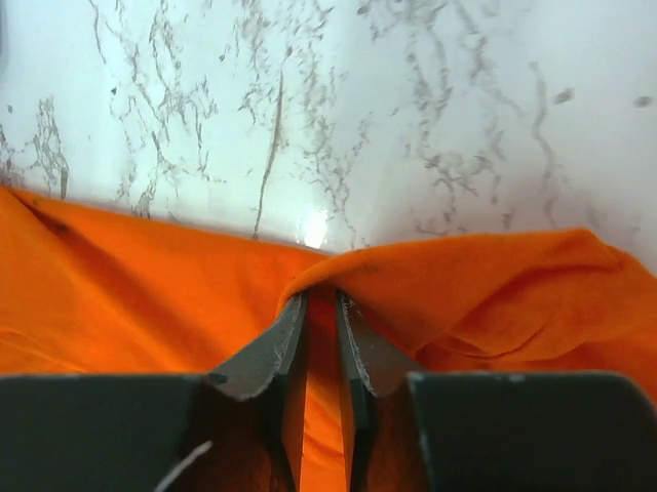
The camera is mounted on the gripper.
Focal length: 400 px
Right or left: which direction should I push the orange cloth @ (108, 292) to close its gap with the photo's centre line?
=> right
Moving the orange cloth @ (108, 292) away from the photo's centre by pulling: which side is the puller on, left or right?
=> left
